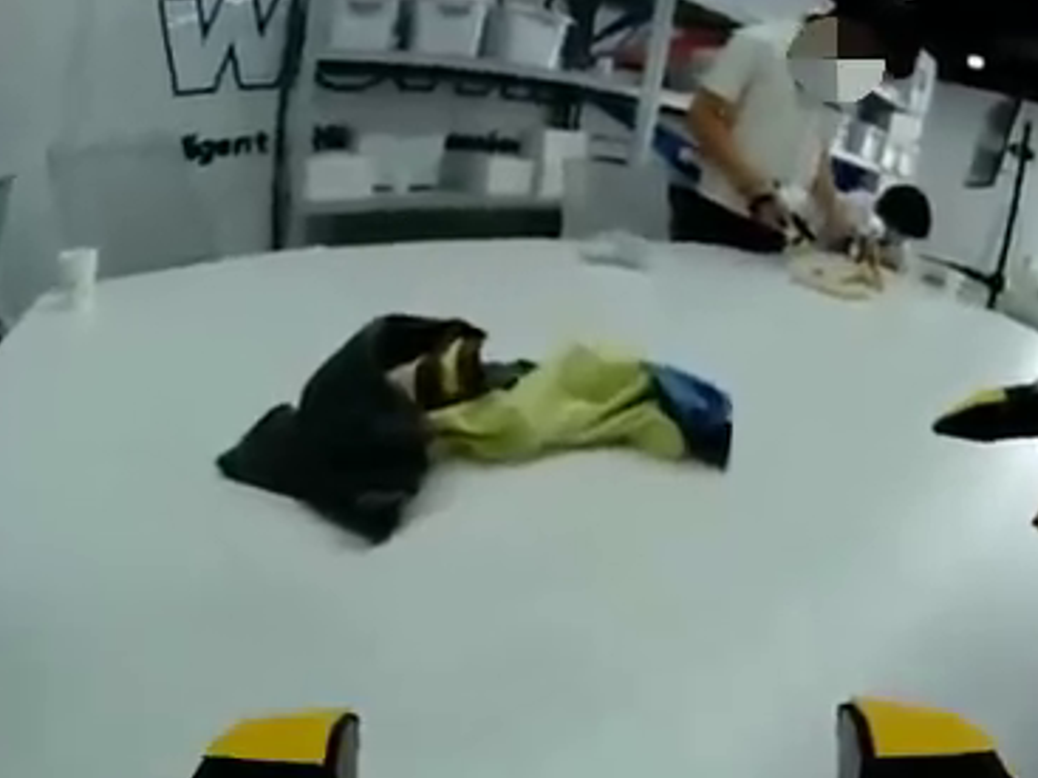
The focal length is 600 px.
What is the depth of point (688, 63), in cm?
280.9
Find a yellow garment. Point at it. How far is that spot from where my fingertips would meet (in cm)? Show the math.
Where the fingertips would meet: at (596, 673), depth ≈ 12.4 cm
Yellow garment: at (586, 397), depth ≈ 47.6 cm
Ahead = object depth − fingertip depth = 47.6 − 12.4 = 35.2 cm
Right of the fingertips ≈ -1.5 cm
Down from the fingertips ≈ -8.5 cm
Total distance = √(ahead² + right² + down²) = √(35.2² + (-1.5)² + (-8.5)²) = 36.2 cm
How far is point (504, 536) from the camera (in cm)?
35.7
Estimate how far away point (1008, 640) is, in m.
0.320
